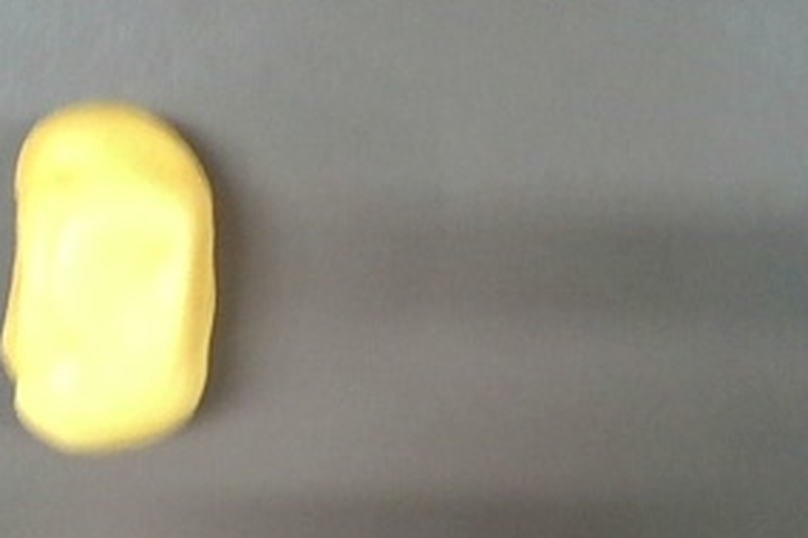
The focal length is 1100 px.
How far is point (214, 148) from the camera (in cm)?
30.9
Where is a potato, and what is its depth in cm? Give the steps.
Location: (114, 281)
Edge pixels: (98, 453), (128, 106)
Apparent span = √((128 − 98)² + (453 − 106)²) = 348 px
True span ≈ 9.0 cm
Depth = focal length × true span ÷ apparent span = 1100 × 9.0 ÷ 348 = 28.4 cm
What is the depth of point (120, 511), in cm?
33.5
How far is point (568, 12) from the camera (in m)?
0.297
